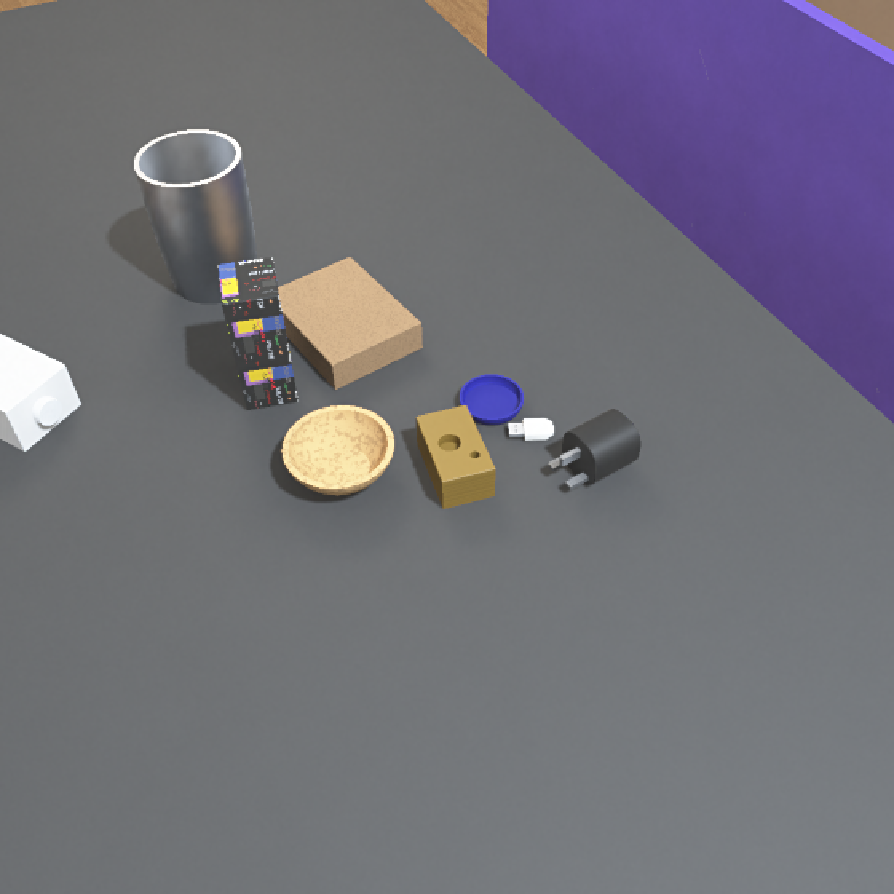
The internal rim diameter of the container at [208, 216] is 8.2 centimeters.
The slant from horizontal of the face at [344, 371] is 90°.
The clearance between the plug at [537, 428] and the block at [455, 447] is 3.0 centimeters.
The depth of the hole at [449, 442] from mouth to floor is 0.9 centimeters.
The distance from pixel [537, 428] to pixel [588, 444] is 6.4 centimeters.
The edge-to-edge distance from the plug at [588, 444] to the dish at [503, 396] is 5.4 centimeters.
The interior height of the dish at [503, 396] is 0.8 centimeters.
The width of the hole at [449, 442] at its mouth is 1.7 centimeters.
